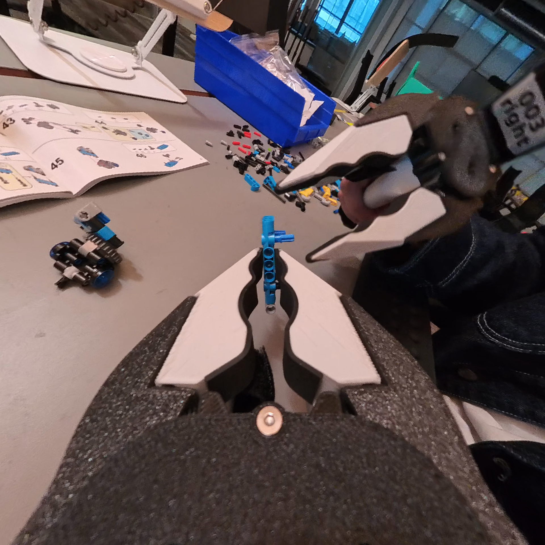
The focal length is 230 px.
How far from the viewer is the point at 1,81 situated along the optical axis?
0.254 metres

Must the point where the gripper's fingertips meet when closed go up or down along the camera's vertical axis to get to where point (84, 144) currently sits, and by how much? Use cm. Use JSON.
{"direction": "up", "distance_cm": 11.5}

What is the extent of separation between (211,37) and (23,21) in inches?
11.37

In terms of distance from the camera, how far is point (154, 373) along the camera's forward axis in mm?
65

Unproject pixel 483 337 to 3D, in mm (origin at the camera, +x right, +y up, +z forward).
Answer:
(217, -66, 235)

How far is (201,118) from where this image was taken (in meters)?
0.422

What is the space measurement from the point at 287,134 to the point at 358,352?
1.696ft

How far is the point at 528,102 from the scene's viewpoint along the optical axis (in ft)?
0.448

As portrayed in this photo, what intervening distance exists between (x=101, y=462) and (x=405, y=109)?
0.222m

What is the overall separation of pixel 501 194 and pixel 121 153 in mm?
4802

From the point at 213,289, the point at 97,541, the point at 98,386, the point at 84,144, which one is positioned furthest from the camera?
the point at 84,144

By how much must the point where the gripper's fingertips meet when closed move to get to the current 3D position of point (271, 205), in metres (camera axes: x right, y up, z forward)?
(-0.002, 0.086, 0.191)

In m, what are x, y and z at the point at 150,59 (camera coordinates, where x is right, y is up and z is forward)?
(-0.260, 0.453, 0.487)

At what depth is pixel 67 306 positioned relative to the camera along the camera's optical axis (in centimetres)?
15.4

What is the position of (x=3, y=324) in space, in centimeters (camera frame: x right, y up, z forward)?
(-15.8, -3.1, 13.5)

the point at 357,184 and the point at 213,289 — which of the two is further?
the point at 357,184

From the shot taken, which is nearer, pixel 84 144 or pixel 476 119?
pixel 476 119

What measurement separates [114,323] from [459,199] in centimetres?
25.6

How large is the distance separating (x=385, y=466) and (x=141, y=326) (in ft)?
0.555

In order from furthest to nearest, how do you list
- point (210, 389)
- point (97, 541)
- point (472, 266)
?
point (472, 266) → point (210, 389) → point (97, 541)

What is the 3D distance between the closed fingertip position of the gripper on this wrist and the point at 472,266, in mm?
263

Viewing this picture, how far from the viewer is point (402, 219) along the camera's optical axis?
15.0 centimetres

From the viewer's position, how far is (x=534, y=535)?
15.0 centimetres

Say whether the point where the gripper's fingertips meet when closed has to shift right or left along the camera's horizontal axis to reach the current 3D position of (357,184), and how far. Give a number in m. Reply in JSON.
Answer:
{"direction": "right", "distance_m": 0.076}

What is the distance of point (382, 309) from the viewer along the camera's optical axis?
26.8 cm

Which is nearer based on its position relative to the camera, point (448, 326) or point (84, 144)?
point (84, 144)

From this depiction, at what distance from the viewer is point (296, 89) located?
0.508m
